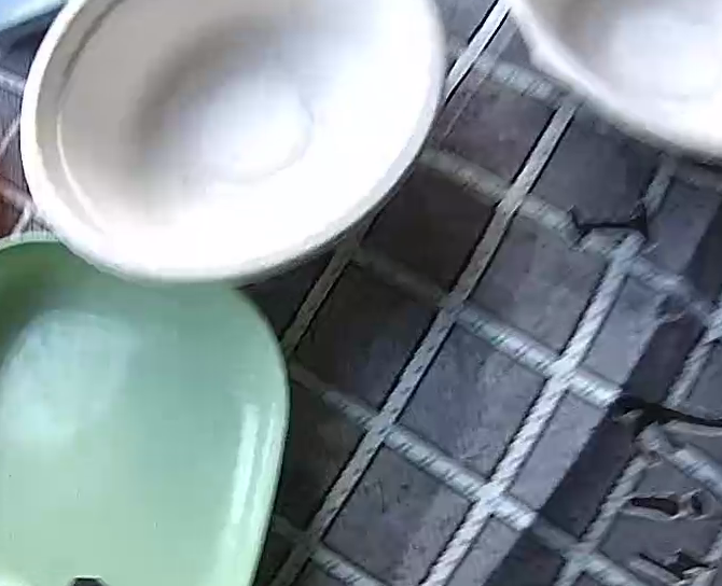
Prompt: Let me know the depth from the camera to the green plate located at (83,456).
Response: Roughly 19.8 cm

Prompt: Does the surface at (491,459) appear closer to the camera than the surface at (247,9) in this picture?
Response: Yes

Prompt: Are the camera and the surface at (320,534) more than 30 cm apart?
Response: No

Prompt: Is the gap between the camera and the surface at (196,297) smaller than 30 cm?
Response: Yes

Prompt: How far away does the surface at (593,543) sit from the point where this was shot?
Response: Roughly 17.4 cm

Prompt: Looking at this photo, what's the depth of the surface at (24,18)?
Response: Roughly 23.9 cm

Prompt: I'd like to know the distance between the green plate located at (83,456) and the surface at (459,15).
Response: Roughly 20.0 cm

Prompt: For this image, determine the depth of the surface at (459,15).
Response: Roughly 22.5 cm

